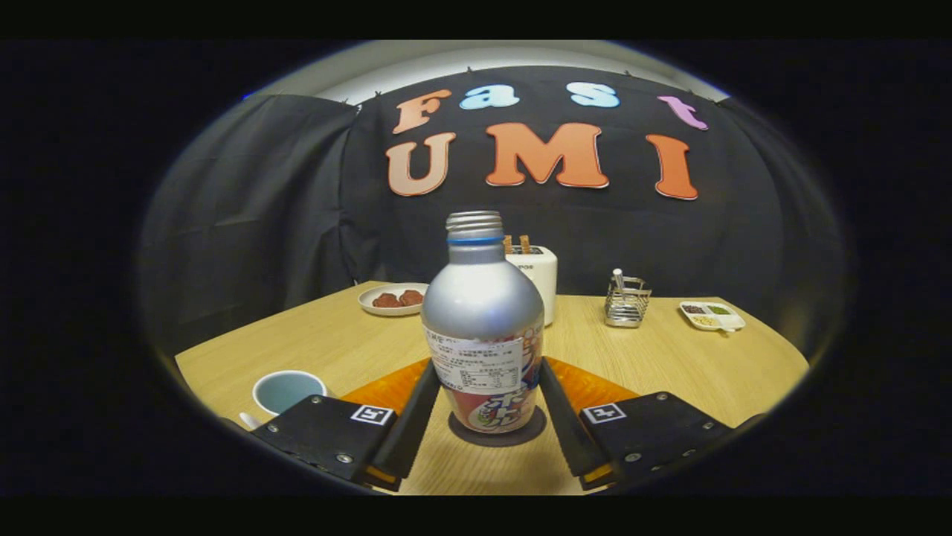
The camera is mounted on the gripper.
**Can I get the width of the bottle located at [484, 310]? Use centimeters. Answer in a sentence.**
The bottle located at [484, 310] is approximately 5.8 cm in width.

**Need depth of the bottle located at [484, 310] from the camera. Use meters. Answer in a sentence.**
Seen from the camera, the bottle located at [484, 310] lies at a depth of 0.102 m.

